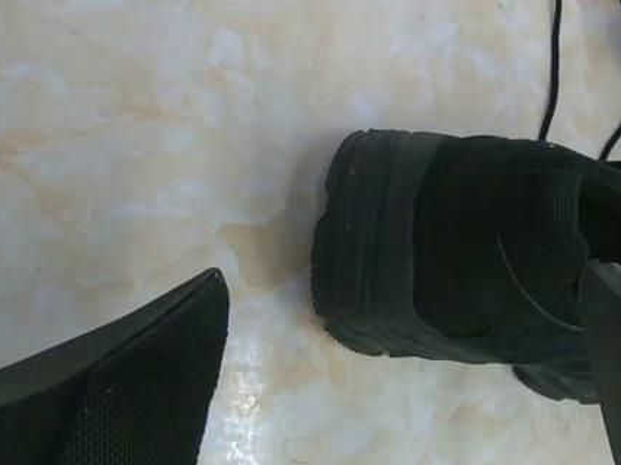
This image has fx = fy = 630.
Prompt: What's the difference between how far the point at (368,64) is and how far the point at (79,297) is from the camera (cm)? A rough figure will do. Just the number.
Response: 7

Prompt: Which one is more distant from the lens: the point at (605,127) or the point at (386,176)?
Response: point at (605,127)

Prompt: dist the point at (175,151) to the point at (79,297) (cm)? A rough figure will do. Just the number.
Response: 6

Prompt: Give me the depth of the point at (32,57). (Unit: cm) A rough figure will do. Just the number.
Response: 21

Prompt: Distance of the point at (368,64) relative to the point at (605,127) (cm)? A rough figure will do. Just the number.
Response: 19

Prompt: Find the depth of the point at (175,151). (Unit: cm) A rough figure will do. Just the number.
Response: 23

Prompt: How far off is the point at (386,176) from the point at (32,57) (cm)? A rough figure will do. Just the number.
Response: 12

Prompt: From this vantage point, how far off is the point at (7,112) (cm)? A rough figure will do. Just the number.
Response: 21

